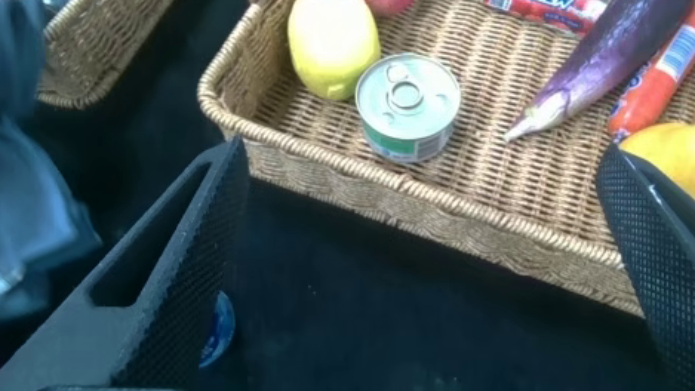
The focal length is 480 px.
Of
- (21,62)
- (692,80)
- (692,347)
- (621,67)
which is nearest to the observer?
(692,347)

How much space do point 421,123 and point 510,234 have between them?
0.295ft

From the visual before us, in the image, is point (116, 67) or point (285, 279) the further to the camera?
point (116, 67)

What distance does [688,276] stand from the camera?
3.31 inches

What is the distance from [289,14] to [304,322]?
20.9 centimetres

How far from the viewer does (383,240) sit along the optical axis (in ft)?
1.022

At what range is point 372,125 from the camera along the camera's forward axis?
29.7 centimetres

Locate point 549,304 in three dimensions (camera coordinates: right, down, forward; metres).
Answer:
(0.123, 0.067, 0.287)

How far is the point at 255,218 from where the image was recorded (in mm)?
324

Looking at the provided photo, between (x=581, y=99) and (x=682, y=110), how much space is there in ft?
0.302

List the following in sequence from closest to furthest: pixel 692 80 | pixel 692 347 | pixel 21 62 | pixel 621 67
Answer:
pixel 692 347, pixel 21 62, pixel 621 67, pixel 692 80

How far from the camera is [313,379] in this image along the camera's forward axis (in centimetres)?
28.0

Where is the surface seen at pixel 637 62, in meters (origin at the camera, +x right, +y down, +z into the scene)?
(0.195, -0.089, 0.304)

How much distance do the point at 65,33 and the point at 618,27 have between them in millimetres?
361

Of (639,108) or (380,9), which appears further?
(380,9)

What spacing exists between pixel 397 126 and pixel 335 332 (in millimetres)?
130

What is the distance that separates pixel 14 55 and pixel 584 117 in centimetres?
35.6

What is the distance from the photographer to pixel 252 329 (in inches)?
11.59

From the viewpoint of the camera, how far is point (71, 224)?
0.259m

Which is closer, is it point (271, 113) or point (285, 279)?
point (285, 279)

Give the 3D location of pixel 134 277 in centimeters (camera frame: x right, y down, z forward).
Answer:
(-3.7, 1.4, 8.9)

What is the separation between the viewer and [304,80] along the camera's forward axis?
0.332 m

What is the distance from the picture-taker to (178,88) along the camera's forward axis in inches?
14.62
